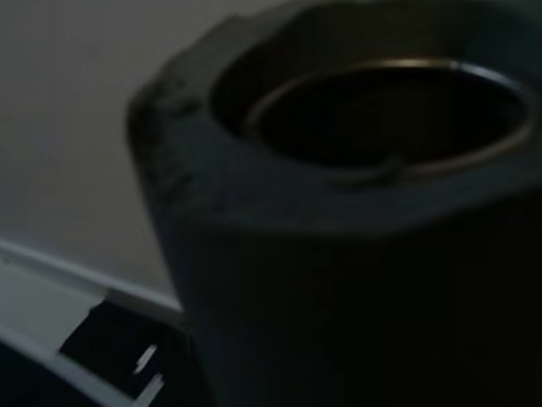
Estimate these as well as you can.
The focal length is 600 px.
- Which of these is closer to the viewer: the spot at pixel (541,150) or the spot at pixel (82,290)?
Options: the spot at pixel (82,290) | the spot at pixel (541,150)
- the spot at pixel (541,150)
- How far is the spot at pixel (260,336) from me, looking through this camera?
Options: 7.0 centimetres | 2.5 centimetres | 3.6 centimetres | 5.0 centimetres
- 7.0 centimetres
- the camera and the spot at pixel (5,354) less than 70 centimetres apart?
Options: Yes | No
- No
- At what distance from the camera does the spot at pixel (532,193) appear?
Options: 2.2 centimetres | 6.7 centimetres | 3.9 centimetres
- 6.7 centimetres
